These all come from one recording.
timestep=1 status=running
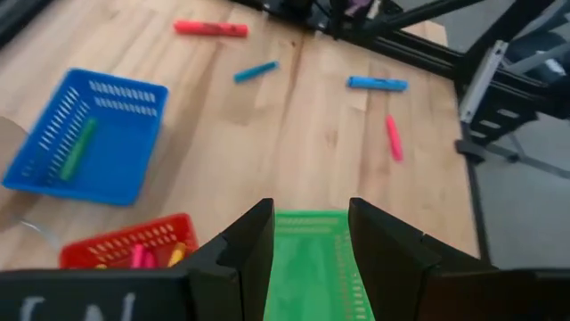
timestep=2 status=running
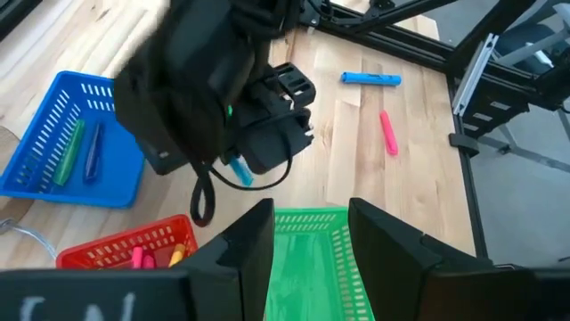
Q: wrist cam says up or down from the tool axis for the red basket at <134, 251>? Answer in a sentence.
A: It's down.
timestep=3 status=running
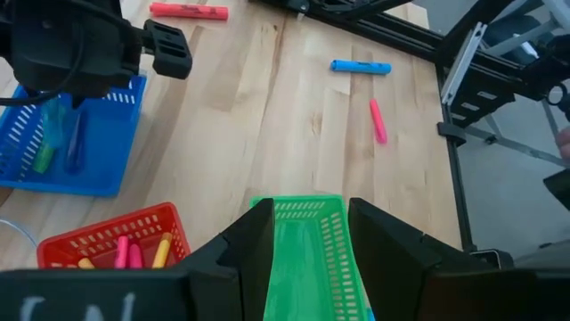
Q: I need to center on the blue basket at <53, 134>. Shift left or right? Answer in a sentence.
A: I'd say left.
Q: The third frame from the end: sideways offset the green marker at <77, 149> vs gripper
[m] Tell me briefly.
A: 0.260 m left, roughly.
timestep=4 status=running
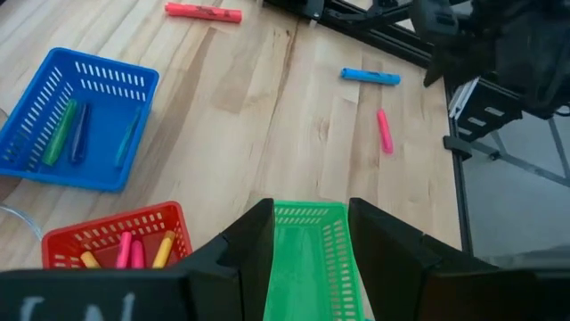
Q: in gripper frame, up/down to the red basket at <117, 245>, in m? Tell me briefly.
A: Just 0.130 m down.
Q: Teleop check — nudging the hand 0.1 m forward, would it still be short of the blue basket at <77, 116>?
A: Yep.
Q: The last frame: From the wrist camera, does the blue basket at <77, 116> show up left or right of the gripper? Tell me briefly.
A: Easy: left.
